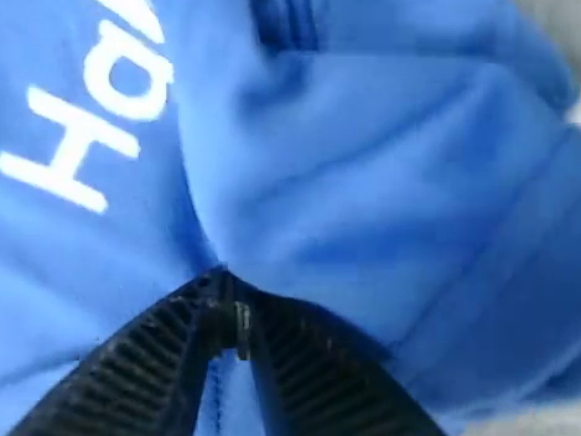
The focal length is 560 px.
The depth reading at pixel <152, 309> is 113 mm.
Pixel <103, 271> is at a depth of 133 mm.
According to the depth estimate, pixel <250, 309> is 119 mm from the camera.
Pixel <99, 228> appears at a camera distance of 127 mm.
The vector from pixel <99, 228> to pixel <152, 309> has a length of 27 mm.
